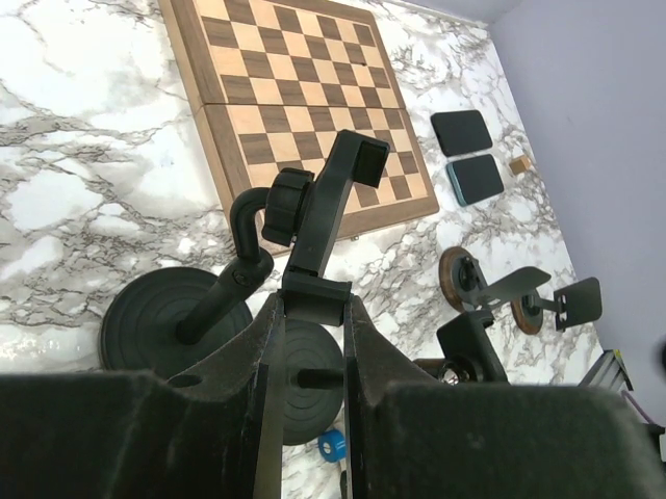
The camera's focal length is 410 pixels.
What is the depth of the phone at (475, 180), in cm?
66.4
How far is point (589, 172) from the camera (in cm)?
80.1
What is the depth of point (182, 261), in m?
0.337
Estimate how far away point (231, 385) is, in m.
0.072
